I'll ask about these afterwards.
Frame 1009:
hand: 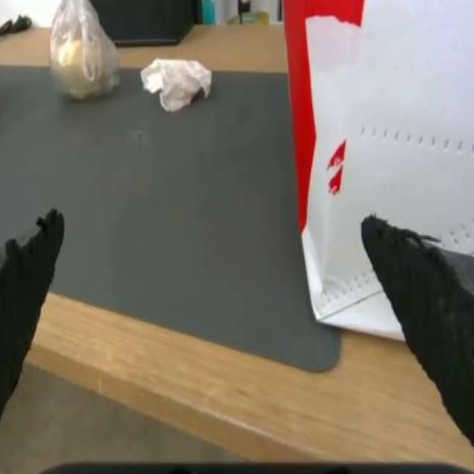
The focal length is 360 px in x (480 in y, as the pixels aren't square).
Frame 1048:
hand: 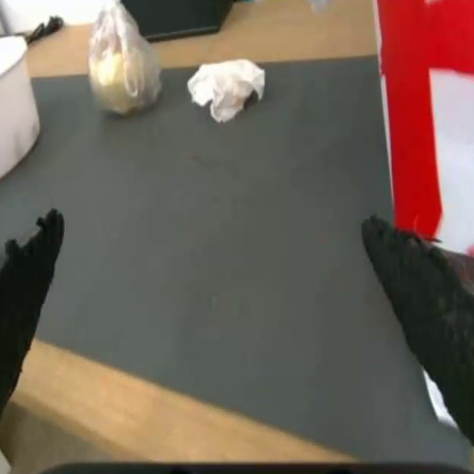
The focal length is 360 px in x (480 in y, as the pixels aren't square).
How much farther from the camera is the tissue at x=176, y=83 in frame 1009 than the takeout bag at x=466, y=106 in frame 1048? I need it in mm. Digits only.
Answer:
330
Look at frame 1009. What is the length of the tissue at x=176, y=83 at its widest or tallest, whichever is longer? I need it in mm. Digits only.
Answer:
92
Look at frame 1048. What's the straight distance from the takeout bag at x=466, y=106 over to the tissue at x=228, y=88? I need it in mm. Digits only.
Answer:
305
